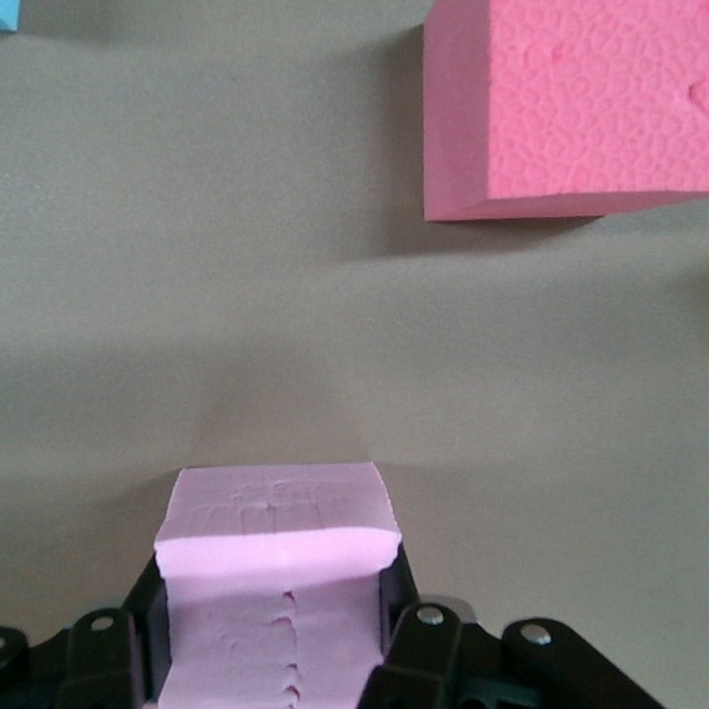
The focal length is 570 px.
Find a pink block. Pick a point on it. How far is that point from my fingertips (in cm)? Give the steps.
Where the fingertips would meet: pixel (280, 565), depth ≈ 16.4 cm
Pink block: pixel (273, 553), depth ≈ 13.4 cm
Forward = object depth - fingertip depth = 13.4 - 16.4 = -3.0 cm
Right of the fingertips ≈ 0.0 cm
Down from the fingertips ≈ -1.4 cm
Total distance = √(forward² + right² + down²) = √((-3.0)² + 0.0² + (-1.4)²) = 3.3 cm
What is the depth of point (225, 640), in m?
0.135
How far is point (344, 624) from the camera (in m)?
0.137
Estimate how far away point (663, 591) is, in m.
0.206
